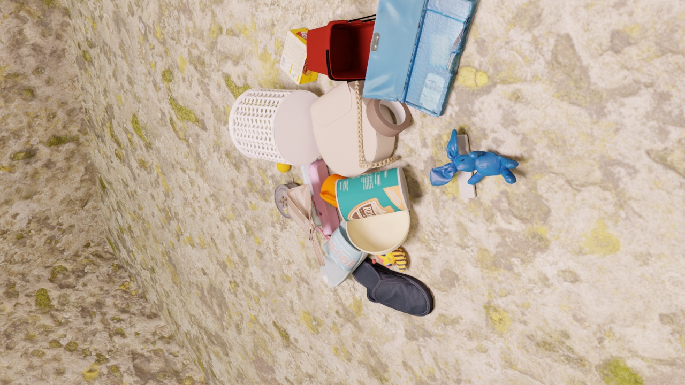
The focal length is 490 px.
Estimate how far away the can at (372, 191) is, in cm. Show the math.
Edges: (336, 201), (407, 187)
Actual span ≈ 16.2 cm
Span in pixels = √((407 − 336)² + (201 − 187)²) = 72 px
Depth = focal length × actual span ÷ span in pixels = 490 × 16.2 ÷ 72 = 110.2 cm
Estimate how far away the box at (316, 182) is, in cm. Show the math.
Edges: (313, 162), (329, 235)
Actual span ≈ 20.6 cm
Span in pixels = √((329 − 313)² + (235 − 162)²) = 75 px
Depth = focal length × actual span ÷ span in pixels = 490 × 20.6 ÷ 75 = 134.6 cm
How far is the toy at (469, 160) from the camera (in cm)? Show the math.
Edges: (431, 169), (515, 168)
Actual span ≈ 15.6 cm
Span in pixels = √((515 − 431)² + (169 − 168)²) = 84 px
Depth = focal length × actual span ÷ span in pixels = 490 × 15.6 ÷ 84 = 91.0 cm
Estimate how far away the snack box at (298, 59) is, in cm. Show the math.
Edges: (290, 29), (303, 84)
Actual span ≈ 13.6 cm
Span in pixels = √((303 − 290)² + (84 − 29)²) = 57 px
Depth = focal length × actual span ÷ span in pixels = 490 × 13.6 ÷ 57 = 116.9 cm
